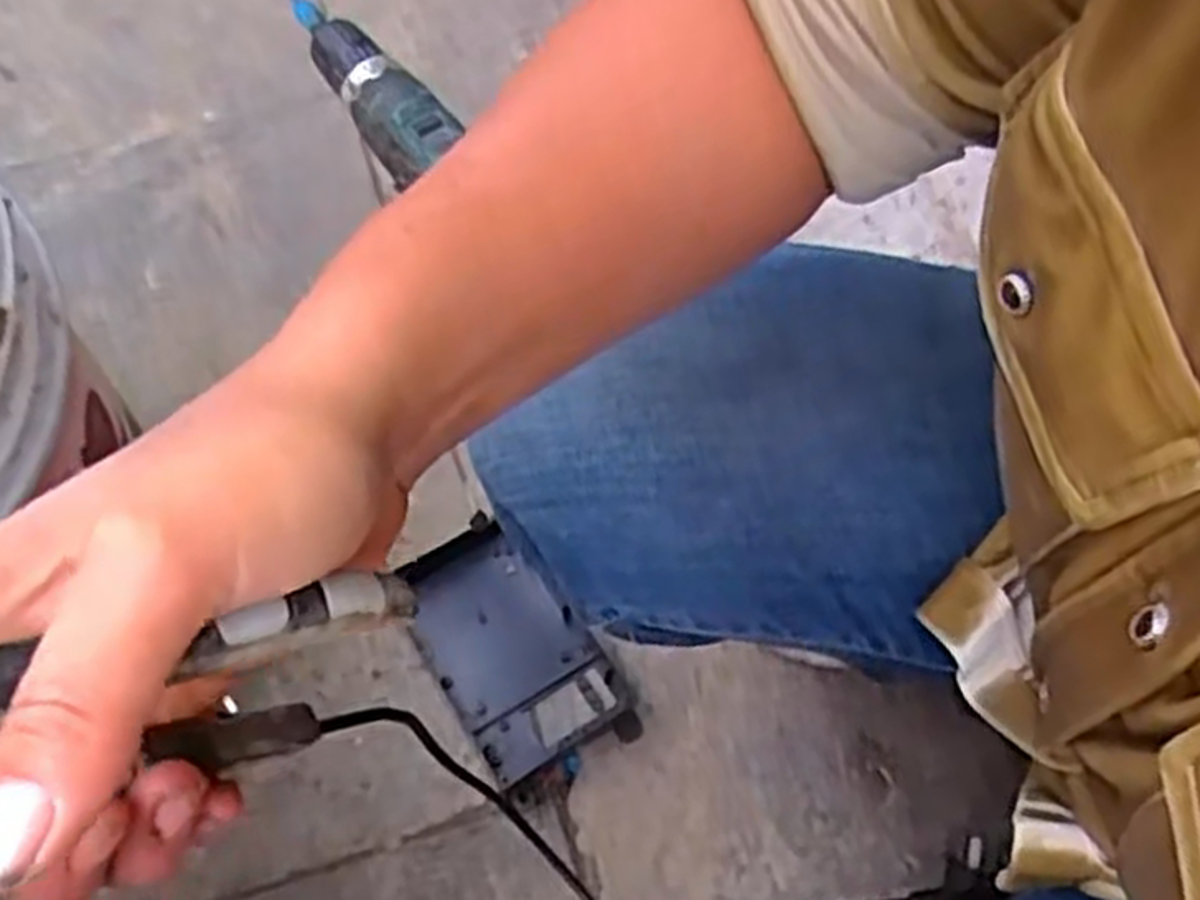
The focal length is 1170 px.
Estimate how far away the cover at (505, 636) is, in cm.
76.0
